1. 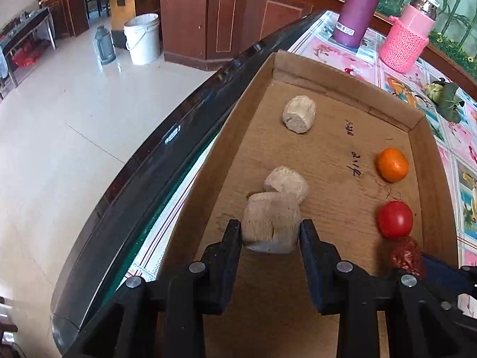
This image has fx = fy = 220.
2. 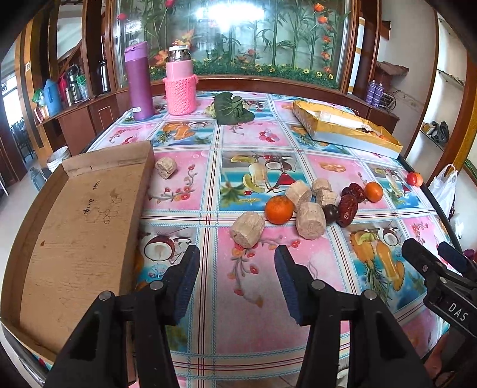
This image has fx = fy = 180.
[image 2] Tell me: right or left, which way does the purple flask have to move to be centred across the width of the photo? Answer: right
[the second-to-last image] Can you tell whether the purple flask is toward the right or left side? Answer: right
